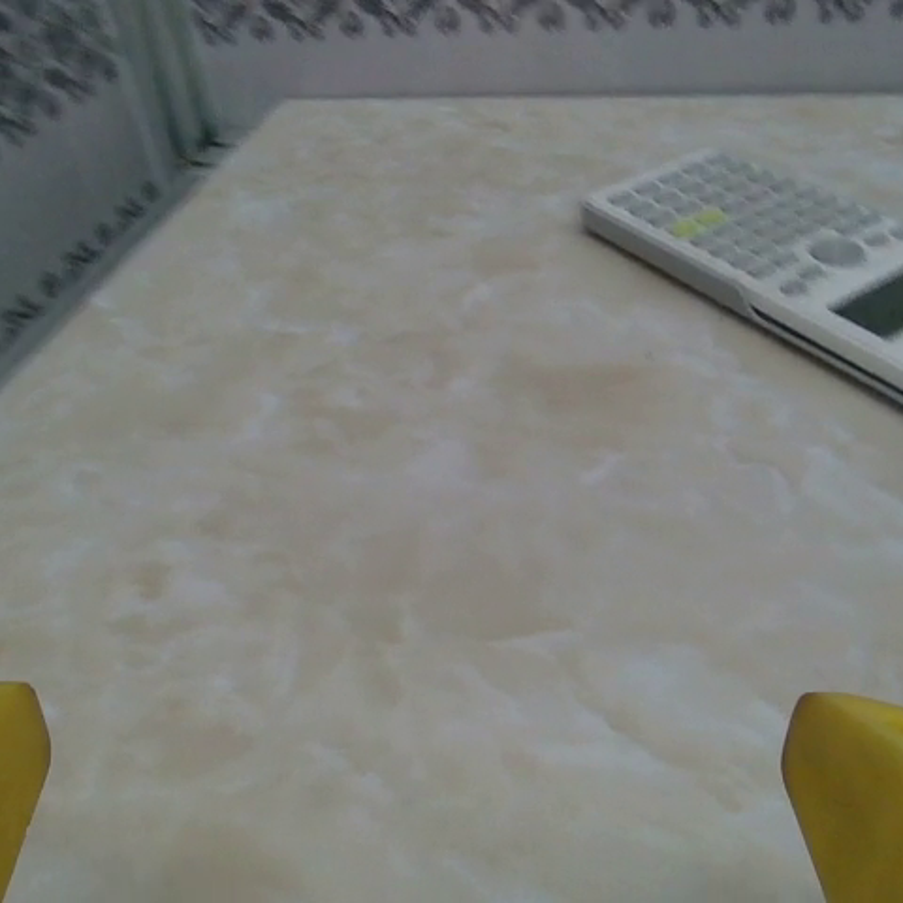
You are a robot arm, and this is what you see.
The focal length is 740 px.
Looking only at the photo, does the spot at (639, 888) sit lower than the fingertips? yes
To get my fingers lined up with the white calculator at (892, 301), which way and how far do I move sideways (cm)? right by 15.9 centimetres
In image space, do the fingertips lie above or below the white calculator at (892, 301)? below
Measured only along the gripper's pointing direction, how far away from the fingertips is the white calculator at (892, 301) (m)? 0.174 metres
